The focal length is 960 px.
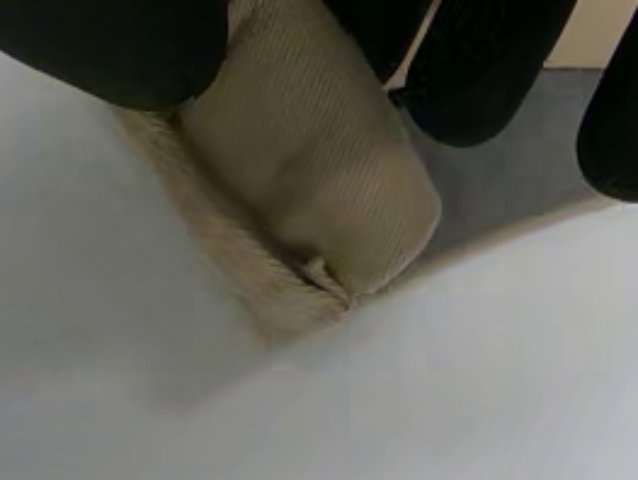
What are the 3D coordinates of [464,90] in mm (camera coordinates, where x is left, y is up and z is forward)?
(-24, 24, 155)

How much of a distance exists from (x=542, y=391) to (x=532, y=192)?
0.055 m

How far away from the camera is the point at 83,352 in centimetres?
21.1

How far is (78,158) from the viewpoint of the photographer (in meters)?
0.219

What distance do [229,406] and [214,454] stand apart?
0.011 meters

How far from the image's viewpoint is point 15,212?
210 mm

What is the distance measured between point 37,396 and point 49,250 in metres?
0.031

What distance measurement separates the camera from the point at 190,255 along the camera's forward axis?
8.83 inches

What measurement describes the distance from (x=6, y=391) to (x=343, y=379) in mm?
77

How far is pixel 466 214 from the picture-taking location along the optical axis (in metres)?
0.258

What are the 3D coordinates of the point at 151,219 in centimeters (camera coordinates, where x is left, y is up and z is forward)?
(3.9, 0.5, 22.2)

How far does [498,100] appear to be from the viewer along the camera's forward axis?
15.6cm

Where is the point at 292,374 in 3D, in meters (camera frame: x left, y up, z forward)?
(0.006, -0.031, 0.229)

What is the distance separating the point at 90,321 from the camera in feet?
0.699

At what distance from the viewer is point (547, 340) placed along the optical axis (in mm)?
261

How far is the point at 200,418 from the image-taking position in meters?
0.219

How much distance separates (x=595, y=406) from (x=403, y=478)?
2.47 inches

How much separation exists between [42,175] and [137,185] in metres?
0.021
